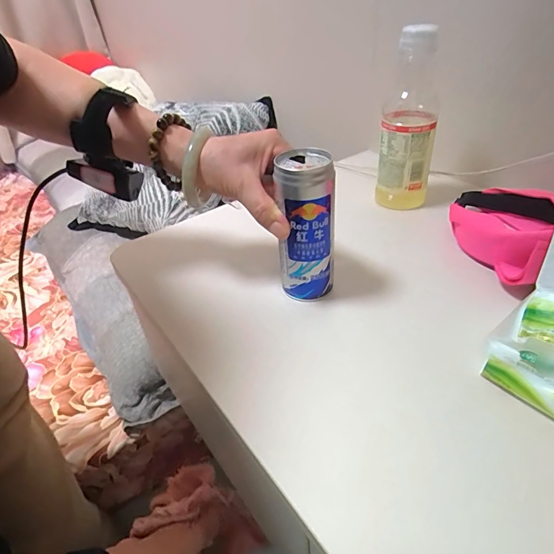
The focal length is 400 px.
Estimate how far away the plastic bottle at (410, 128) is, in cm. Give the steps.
Opposite edges: (417, 24), (401, 211)
Real span ≈ 22.6 cm
Span in pixels = √((417 − 401)² + (211 − 24)²) = 188 px
Distance from the camera = focal length × real span ÷ span in pixels = 400 × 22.6 ÷ 188 = 48.1 cm
